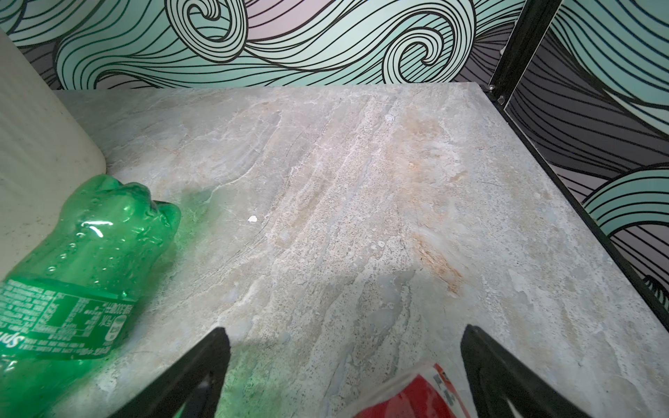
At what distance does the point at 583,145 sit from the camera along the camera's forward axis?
295mm

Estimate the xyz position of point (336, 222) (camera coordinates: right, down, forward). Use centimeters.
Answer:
(-0.7, 1.5, 22.2)

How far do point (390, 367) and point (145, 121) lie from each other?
40.3 cm

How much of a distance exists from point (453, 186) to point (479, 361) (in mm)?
193

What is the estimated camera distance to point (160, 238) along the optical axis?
0.547 feet

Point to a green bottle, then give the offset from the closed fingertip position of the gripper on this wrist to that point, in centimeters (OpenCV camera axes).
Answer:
(91, 260), offset (-14.7, -2.0, 4.3)

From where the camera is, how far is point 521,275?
19.1cm

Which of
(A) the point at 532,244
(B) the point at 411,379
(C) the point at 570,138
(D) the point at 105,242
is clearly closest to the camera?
(B) the point at 411,379

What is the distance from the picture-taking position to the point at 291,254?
0.20 m

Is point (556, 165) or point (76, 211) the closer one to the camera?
point (76, 211)

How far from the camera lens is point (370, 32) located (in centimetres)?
36.7

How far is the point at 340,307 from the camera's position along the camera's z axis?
0.18m

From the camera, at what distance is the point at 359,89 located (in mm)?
375

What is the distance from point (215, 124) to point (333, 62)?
21.2cm

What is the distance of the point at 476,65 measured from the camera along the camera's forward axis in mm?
404

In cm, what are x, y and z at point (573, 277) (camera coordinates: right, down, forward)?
(18.4, 5.4, 18.9)

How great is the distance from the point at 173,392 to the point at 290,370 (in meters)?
0.10

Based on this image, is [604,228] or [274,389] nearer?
[274,389]
